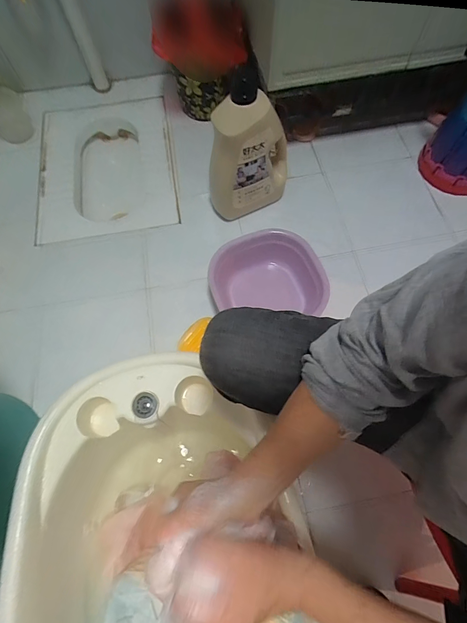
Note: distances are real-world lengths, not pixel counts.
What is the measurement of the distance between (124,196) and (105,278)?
30.7cm

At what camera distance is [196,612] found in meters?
0.24

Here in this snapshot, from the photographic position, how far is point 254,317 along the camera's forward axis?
0.37m

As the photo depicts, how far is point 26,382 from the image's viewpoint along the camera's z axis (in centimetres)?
82.9

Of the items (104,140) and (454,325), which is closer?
(454,325)

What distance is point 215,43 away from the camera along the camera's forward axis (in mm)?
764

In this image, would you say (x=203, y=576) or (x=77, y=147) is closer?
(x=203, y=576)

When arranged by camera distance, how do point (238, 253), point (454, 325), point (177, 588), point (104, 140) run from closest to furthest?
point (454, 325), point (177, 588), point (238, 253), point (104, 140)

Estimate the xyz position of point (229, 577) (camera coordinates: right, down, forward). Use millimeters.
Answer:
(-4, 214, 255)

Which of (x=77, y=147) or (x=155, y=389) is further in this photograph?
(x=77, y=147)

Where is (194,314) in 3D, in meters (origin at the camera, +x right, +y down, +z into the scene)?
(-0.104, 0.007, 0.855)

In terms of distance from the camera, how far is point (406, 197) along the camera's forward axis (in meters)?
1.01

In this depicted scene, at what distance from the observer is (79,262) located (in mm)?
915

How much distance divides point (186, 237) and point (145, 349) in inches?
14.21

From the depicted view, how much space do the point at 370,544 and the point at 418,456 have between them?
41.2 cm

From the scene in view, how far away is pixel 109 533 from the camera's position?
0.60 metres

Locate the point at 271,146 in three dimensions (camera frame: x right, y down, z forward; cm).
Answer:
(9.3, -40.1, 76.9)

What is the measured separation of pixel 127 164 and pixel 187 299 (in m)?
0.56

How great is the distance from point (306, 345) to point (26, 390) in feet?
2.61

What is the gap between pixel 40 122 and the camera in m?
1.06

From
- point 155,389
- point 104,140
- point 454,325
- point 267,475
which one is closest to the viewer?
point 454,325

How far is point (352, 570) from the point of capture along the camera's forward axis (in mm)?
620

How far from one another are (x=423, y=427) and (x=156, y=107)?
1158 mm
